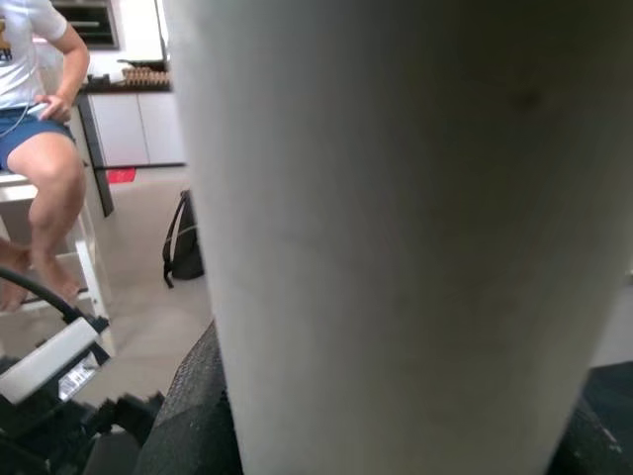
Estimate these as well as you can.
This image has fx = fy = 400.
**I'm trying to figure out if the surface at [48, 176] or the surface at [476, 54] is closer to the camera. Which?**
surface at [476, 54]

**I'm trying to figure out if the surface at [530, 76] or the surface at [16, 24] is closer to the camera. Which?**
surface at [530, 76]

**I'm trying to figure out if the surface at [548, 77] or the surface at [244, 444] is closer to the camera. Which?**
surface at [548, 77]

**Depth of the surface at [177, 391] from the viewer (centimeters)? Number only.**
6.6

